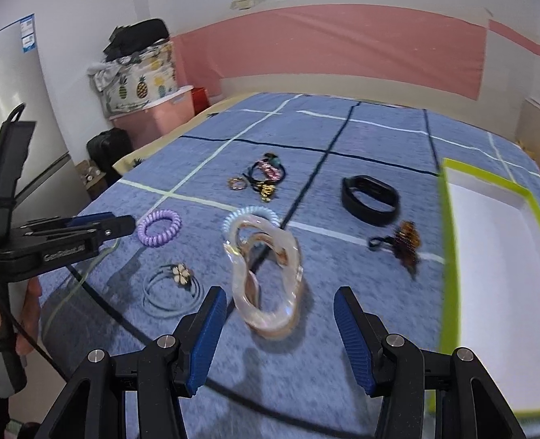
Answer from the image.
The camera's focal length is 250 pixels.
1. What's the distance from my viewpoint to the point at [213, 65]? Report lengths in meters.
1.579 meters
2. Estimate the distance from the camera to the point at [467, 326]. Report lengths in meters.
0.128 meters
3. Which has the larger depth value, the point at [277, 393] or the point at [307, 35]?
the point at [307, 35]
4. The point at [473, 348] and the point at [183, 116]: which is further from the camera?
the point at [183, 116]
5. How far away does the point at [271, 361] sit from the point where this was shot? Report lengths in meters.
0.136 meters
